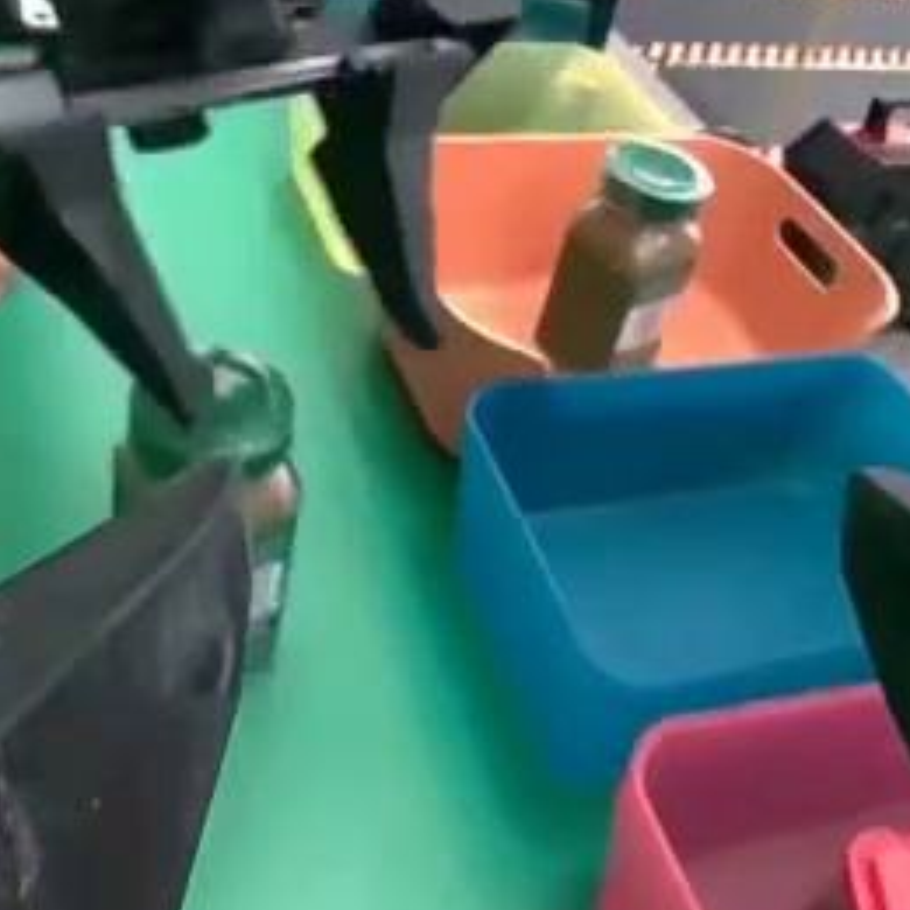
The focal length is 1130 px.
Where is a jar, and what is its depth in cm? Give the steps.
Pixel: (628, 257)
Edges: (563, 240), (686, 281)
Span in pixels = √((686 − 563)² + (281 − 240)²) = 130 px
Physical span ≈ 5.4 cm
Depth = focal length × physical span ÷ span in pixels = 1130 × 5.4 ÷ 130 = 46.9 cm
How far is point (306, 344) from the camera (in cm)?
50.0
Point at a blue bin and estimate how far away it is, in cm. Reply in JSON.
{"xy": [652, 481], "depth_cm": 45.4}
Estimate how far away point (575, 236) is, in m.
0.474
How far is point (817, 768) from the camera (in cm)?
33.3
